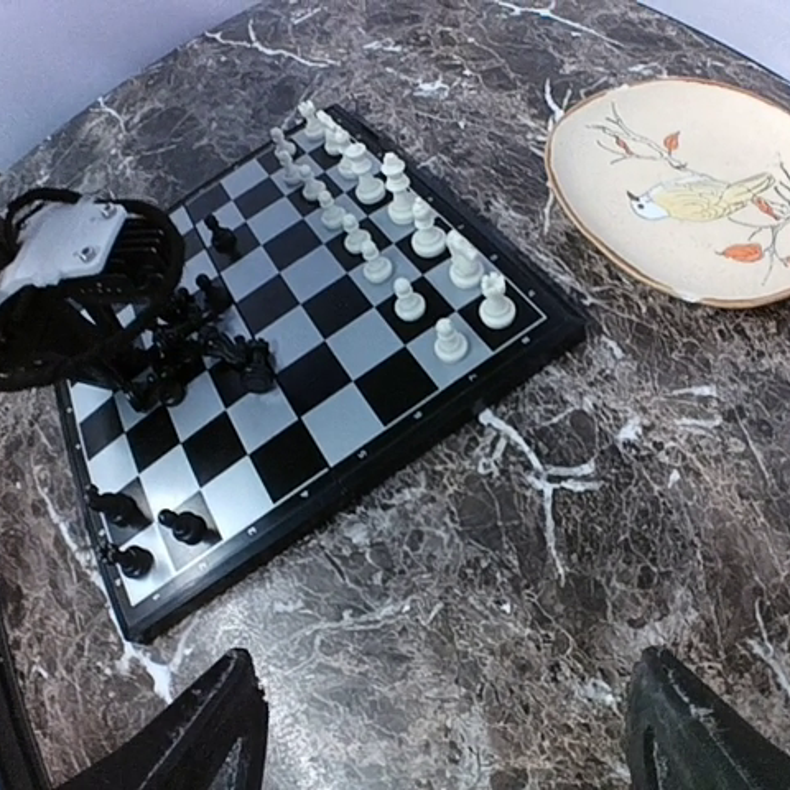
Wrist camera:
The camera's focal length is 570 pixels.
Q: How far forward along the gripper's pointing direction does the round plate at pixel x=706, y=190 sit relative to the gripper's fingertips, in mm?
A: 266
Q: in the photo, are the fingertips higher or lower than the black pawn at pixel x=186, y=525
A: lower
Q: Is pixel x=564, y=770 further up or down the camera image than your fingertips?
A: down
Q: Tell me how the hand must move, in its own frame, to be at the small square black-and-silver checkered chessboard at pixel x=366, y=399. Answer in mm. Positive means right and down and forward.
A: [-39, 31, 183]
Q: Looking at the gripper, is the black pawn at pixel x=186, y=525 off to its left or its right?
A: left
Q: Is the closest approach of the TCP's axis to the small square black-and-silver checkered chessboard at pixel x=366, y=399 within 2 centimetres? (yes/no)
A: no
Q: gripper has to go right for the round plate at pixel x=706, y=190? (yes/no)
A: yes
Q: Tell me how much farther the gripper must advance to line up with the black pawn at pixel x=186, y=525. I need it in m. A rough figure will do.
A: 0.14
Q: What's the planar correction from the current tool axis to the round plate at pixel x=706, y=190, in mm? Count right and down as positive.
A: [158, -70]
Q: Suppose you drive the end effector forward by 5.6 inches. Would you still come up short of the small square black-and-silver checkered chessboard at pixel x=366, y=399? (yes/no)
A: yes
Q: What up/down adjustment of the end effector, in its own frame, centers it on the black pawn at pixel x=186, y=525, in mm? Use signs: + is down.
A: 77
